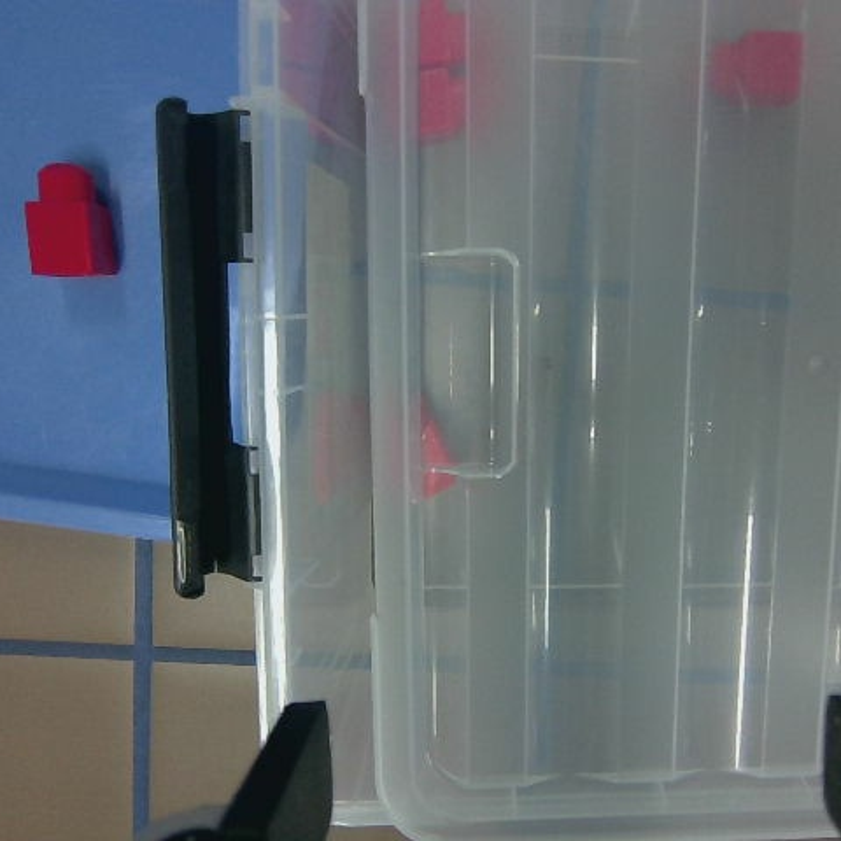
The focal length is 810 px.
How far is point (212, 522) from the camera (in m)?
0.301
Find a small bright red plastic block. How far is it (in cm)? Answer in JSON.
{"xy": [70, 232], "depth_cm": 41.4}
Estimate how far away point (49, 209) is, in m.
0.411
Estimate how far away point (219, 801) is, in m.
0.503
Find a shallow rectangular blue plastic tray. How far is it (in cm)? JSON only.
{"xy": [55, 363], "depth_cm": 45.1}
